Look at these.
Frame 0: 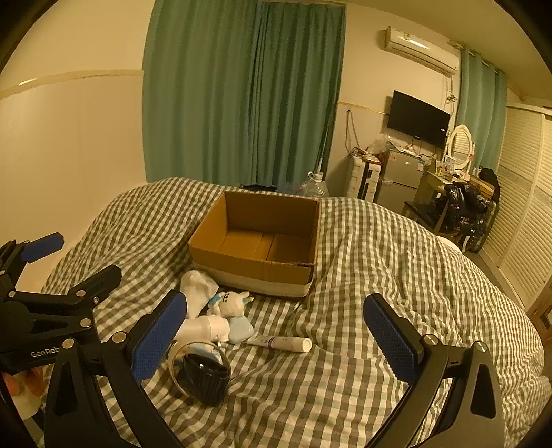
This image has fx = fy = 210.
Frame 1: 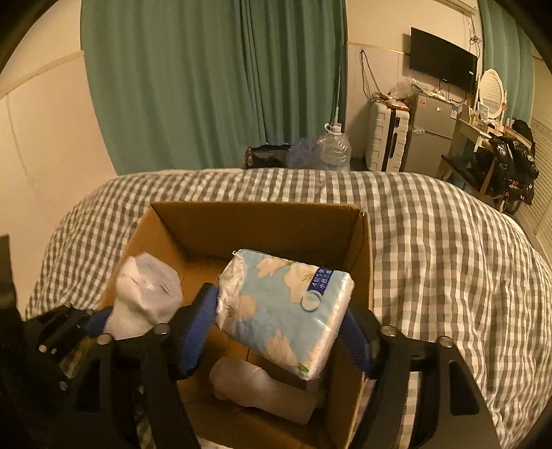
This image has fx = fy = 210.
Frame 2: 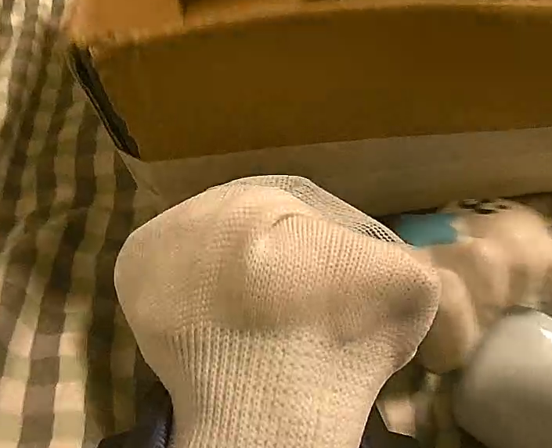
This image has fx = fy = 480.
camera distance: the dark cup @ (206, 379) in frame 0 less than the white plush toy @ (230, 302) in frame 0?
yes
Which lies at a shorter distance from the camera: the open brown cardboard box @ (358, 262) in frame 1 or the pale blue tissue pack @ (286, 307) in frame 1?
Depth-wise, of the open brown cardboard box @ (358, 262) in frame 1 and the pale blue tissue pack @ (286, 307) in frame 1, the nearer is the pale blue tissue pack.
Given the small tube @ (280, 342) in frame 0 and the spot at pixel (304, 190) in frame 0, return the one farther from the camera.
Of the pair the small tube @ (280, 342) in frame 0 and the spot at pixel (304, 190) in frame 0, the one farther out is the spot at pixel (304, 190) in frame 0.
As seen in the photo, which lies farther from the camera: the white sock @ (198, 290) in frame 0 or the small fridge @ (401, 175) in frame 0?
Between the white sock @ (198, 290) in frame 0 and the small fridge @ (401, 175) in frame 0, the greater distance from the camera belongs to the small fridge.
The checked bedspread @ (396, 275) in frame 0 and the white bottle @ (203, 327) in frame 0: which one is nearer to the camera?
Comparing how far the checked bedspread @ (396, 275) in frame 0 and the white bottle @ (203, 327) in frame 0 are from the camera, the nearer is the white bottle.
